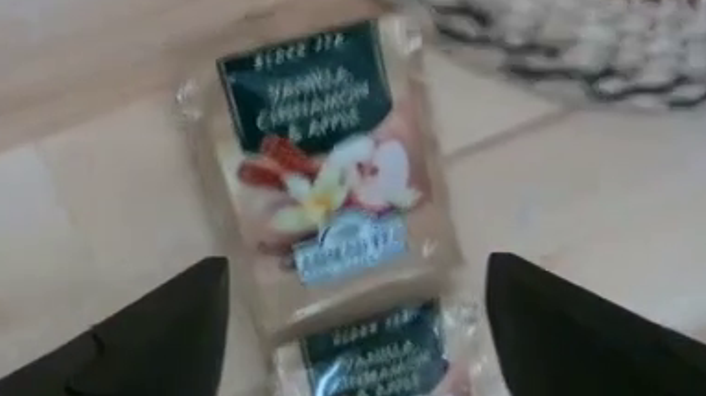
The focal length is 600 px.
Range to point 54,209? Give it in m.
approximately 0.146 metres
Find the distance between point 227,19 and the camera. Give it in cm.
approximately 14.8 centimetres
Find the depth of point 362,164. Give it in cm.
approximately 16.5 centimetres
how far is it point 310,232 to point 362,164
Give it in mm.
approximately 24 millimetres
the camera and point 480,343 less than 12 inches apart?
yes
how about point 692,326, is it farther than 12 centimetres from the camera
yes
